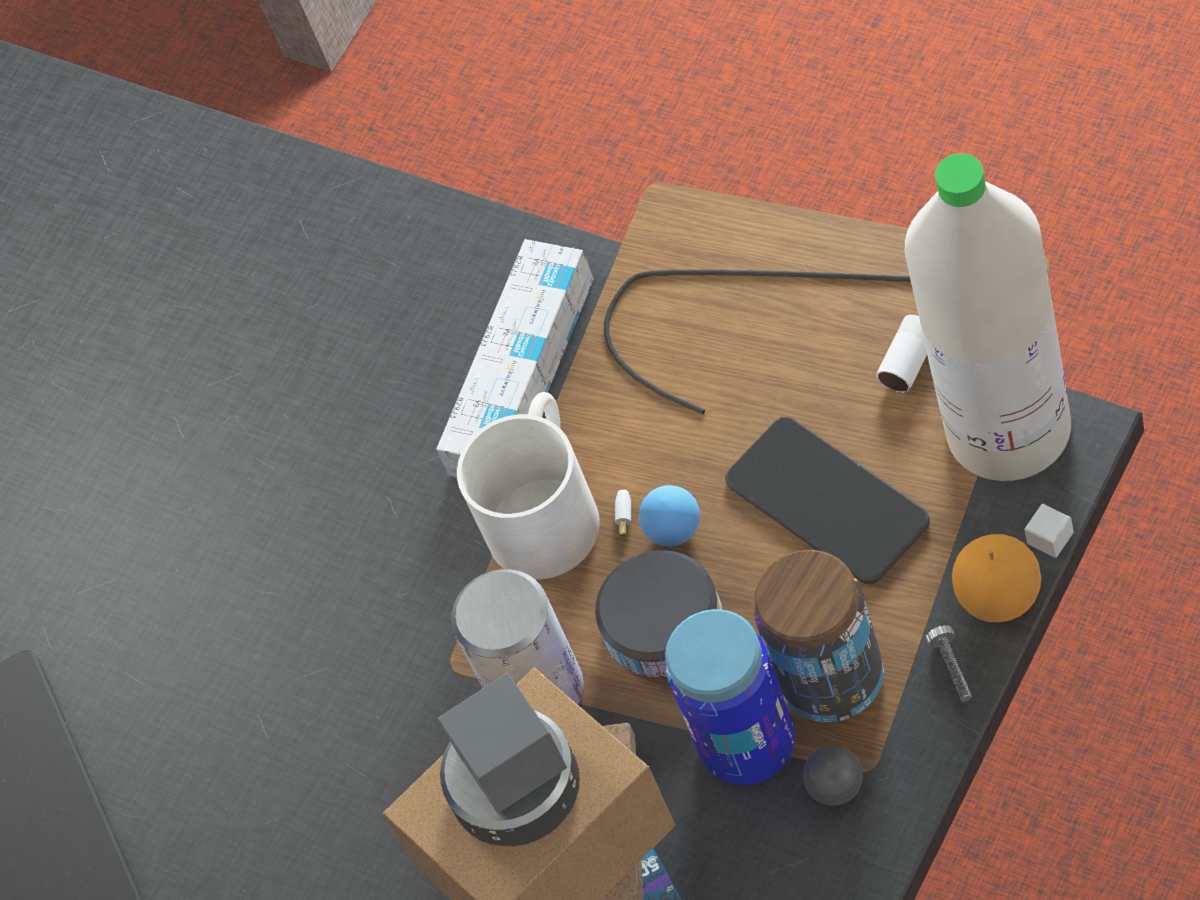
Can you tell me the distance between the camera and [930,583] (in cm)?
226.2

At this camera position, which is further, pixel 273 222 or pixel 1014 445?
pixel 273 222

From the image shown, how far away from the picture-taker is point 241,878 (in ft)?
7.40

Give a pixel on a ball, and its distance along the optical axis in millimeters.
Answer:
[669, 515], 2286 millimeters

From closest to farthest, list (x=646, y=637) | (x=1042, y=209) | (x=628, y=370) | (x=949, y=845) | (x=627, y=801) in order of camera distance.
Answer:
(x=627, y=801), (x=646, y=637), (x=628, y=370), (x=949, y=845), (x=1042, y=209)

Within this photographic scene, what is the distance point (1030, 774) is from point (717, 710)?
0.91 meters

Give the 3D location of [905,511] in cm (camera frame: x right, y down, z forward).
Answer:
(21.2, 4.3, 228.5)

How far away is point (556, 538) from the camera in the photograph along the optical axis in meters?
2.29

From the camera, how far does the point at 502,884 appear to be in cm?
207.0

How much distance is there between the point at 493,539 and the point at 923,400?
0.32 m

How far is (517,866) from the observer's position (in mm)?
2074

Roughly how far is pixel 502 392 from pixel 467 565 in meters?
0.13

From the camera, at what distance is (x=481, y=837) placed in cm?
207.7

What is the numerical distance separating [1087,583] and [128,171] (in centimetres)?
99.9

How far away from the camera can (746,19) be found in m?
3.46

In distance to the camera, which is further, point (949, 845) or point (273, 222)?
point (949, 845)

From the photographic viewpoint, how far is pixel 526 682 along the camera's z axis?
2140 mm

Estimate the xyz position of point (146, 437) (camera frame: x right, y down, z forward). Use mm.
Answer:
(-339, -9, 2460)
